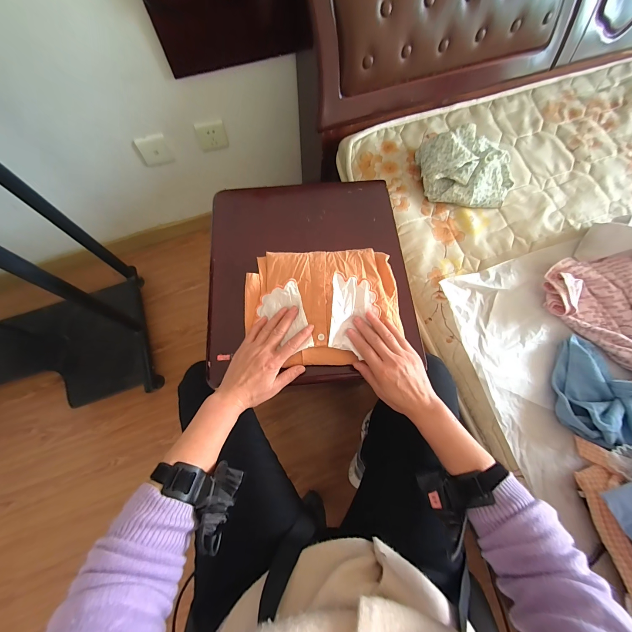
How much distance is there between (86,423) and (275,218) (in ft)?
3.478

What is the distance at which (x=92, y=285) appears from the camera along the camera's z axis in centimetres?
125.8

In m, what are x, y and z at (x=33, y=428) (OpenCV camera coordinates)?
(-1.024, 0.410, 1.008)

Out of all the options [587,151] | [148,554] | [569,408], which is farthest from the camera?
[587,151]

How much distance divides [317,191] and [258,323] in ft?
1.058

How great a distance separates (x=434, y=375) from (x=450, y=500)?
0.211 m

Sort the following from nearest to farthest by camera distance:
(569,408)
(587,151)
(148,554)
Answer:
(148,554) → (569,408) → (587,151)

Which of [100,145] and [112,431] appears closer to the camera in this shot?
[100,145]

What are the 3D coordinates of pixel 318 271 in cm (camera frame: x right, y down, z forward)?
(0.4, -7.6, 47.7)

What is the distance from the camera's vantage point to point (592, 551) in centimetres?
47.6

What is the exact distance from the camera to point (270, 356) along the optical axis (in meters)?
0.429

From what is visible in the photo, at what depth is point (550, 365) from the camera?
1.939 ft

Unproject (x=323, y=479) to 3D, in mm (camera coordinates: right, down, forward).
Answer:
(24, 550, 937)

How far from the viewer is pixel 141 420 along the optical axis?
1.024 meters

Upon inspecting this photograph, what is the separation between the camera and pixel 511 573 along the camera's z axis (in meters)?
0.303

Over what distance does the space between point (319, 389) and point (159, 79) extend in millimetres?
1037

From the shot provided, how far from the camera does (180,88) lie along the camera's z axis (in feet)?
2.511

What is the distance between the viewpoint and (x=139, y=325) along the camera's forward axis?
3.458ft

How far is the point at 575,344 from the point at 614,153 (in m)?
0.658

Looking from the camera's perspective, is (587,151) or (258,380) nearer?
(258,380)

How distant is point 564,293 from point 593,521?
0.422 metres

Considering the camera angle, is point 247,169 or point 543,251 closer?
point 543,251

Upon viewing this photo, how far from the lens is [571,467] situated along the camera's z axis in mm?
525
